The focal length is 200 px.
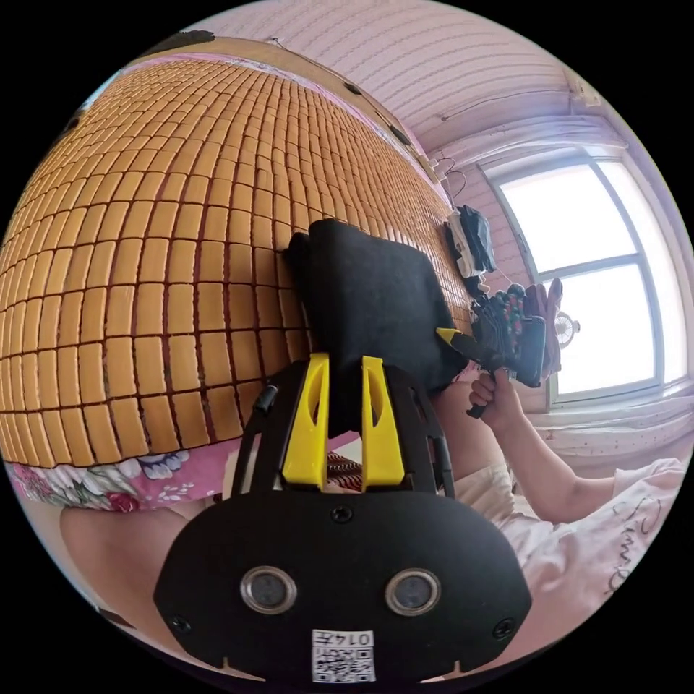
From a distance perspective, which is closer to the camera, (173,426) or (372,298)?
(173,426)

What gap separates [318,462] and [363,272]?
14.3 centimetres

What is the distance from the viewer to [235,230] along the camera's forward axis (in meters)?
0.143

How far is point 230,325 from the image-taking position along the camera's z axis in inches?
5.40

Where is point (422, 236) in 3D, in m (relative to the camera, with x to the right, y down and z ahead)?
(0.191, -0.303, 0.456)

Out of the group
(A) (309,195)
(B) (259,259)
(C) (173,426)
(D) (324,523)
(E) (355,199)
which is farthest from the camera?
(E) (355,199)

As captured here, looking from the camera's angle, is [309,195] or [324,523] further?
[309,195]

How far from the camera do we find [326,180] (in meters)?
0.240

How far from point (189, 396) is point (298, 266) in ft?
0.449

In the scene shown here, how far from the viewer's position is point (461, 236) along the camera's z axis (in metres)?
0.569

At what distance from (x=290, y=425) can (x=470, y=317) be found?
74.1 centimetres

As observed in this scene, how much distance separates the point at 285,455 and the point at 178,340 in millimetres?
113

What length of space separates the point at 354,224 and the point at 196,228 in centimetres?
21.5

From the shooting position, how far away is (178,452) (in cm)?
10.0

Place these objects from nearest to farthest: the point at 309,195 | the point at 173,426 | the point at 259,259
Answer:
the point at 173,426 → the point at 259,259 → the point at 309,195

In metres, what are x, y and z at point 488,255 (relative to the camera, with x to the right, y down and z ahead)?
(0.499, -0.352, 0.576)

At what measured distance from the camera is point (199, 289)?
122mm

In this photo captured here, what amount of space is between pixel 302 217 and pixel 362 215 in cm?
12.9

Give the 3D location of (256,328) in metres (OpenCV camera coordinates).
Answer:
(-0.073, -0.020, 0.152)

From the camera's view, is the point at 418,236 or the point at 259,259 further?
the point at 418,236

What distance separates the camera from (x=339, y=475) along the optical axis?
41.1cm

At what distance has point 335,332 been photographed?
145 millimetres

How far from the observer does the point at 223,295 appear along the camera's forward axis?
5.30 inches
